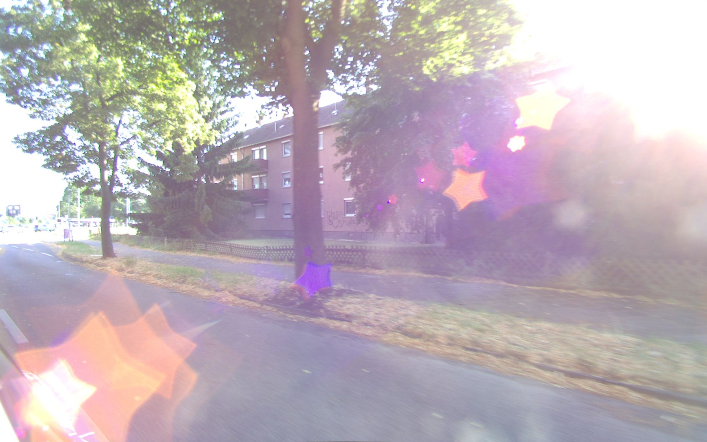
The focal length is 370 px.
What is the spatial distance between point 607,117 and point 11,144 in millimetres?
19534

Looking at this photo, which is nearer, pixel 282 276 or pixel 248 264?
pixel 282 276

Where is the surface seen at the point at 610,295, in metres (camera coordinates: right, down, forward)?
(4.84, 1.36, 6.79)

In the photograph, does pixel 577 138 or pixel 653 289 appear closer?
pixel 653 289

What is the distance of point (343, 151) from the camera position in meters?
28.9

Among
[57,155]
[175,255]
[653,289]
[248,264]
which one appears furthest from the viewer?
[175,255]

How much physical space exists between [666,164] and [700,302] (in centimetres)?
337

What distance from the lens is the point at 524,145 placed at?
1153 centimetres

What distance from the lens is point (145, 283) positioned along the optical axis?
10208 mm

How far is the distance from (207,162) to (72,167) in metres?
18.1

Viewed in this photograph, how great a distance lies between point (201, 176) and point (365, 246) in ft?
81.0

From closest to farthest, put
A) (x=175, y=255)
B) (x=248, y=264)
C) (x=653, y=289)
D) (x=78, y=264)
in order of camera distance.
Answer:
(x=653, y=289), (x=248, y=264), (x=78, y=264), (x=175, y=255)

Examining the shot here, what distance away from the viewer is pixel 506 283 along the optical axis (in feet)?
26.9

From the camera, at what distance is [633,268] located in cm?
824

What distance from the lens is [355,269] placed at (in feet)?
36.2

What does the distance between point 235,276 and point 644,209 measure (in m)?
9.75

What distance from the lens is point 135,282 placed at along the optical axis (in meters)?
10.4

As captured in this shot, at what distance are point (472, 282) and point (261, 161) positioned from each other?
29.5m

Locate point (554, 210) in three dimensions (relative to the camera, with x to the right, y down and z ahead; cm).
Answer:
(499, -22, 892)

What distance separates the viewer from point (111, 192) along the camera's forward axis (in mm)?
15770

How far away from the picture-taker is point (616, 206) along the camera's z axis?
26.9ft

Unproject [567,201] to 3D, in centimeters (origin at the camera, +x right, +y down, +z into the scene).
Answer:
(559, -45, 935)

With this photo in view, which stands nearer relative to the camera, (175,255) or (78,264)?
(78,264)
